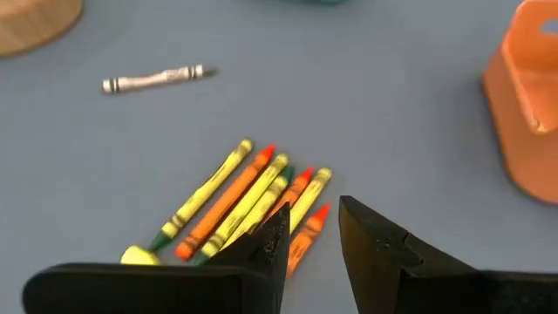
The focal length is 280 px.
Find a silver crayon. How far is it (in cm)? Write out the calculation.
Position in the image: (153, 78)
Endpoints: (101, 88), (215, 69)
Apparent size = √((215 - 101)² + (88 - 69)²) = 116 px
True size ≈ 9.1 cm
Depth = focal length · true size / apparent size = 280 · 9.1 / 116 = 22.0 cm
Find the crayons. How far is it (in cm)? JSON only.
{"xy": [244, 205], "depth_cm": 17.0}
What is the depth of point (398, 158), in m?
0.20
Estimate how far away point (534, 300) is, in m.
0.04
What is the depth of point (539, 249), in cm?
16.8
